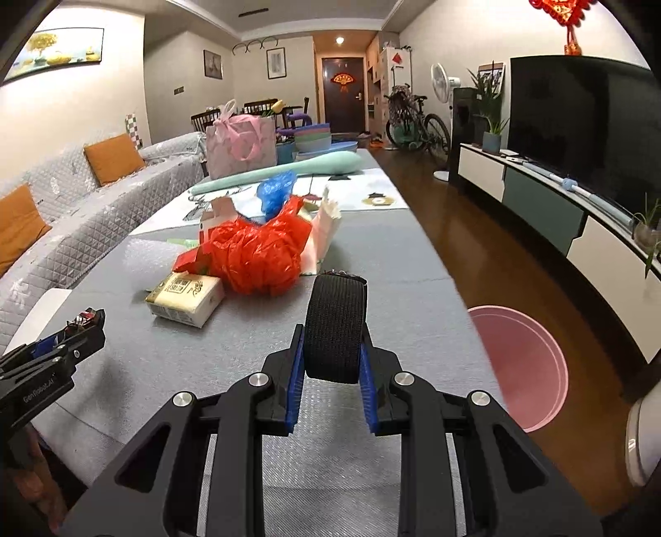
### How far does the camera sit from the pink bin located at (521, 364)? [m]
0.375 m

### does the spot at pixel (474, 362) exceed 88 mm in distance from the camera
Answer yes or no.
Yes

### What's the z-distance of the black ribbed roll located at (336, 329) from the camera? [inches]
4.2 in

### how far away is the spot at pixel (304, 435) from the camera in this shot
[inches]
5.4 in

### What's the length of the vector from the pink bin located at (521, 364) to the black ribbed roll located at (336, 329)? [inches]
19.3 in

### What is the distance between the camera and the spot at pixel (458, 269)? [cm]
97.7 cm

